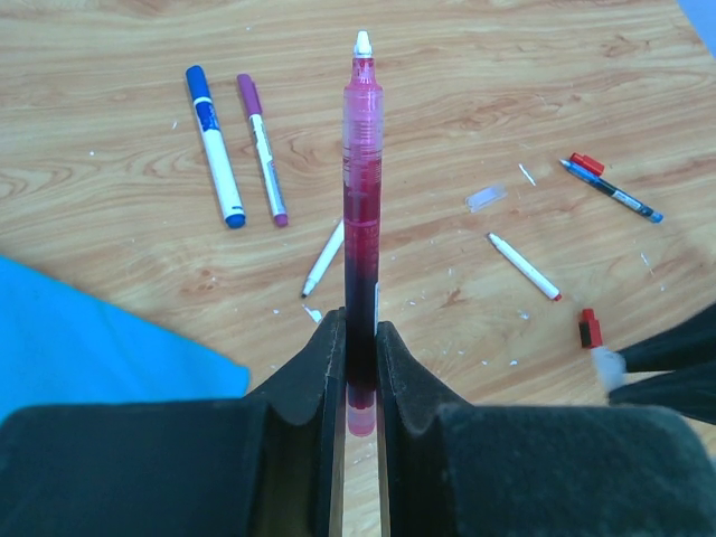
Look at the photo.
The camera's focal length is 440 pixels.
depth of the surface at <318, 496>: 71 millimeters
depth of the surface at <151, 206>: 324 millimeters
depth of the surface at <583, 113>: 475 millimeters
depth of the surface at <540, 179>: 427 millimeters
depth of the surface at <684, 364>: 209 millimeters
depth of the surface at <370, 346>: 128 millimeters
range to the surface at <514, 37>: 489 millimeters
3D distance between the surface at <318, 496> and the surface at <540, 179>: 419 millimeters
